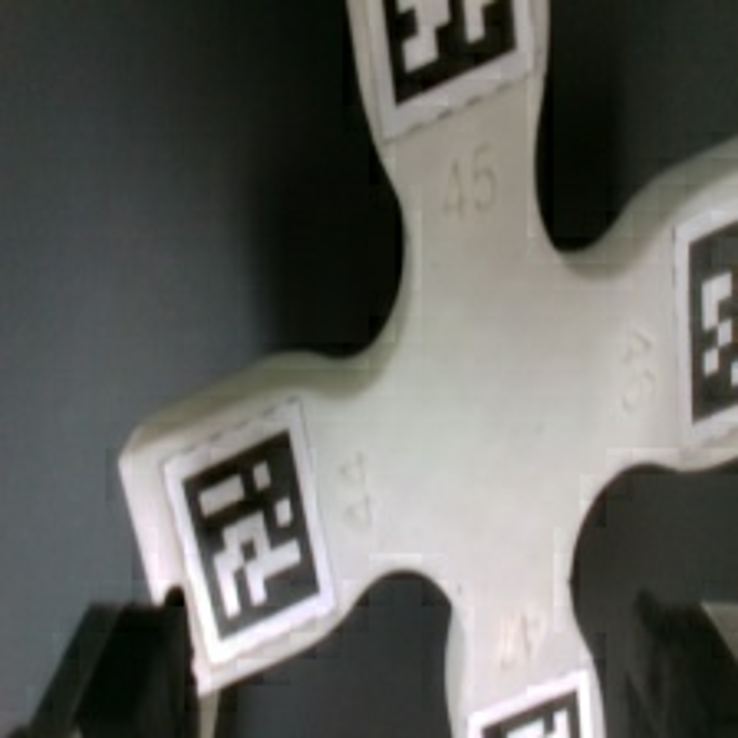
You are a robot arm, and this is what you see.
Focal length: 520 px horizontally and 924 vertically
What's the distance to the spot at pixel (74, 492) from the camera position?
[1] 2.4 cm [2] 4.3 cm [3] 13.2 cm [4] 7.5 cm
[3] 13.2 cm
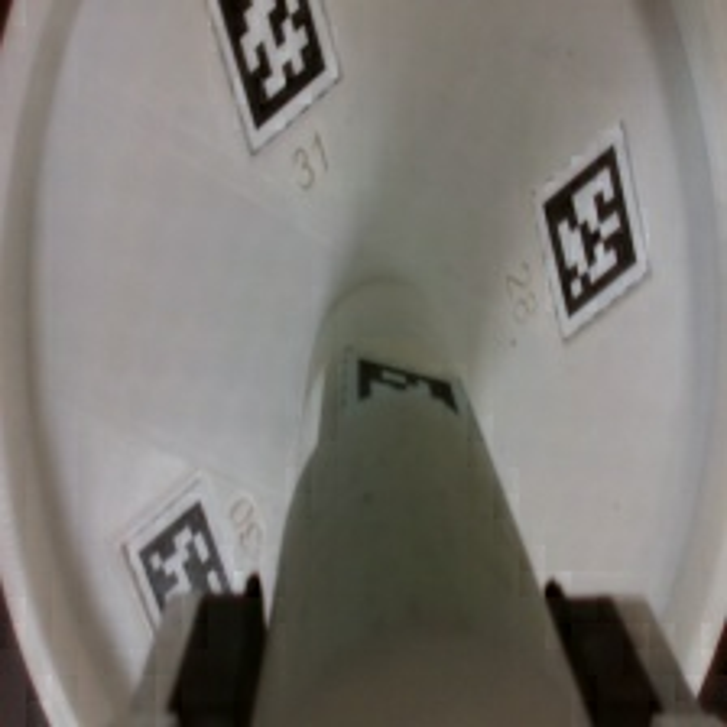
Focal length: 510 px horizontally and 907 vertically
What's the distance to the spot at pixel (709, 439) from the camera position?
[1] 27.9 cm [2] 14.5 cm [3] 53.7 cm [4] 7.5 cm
[2] 14.5 cm
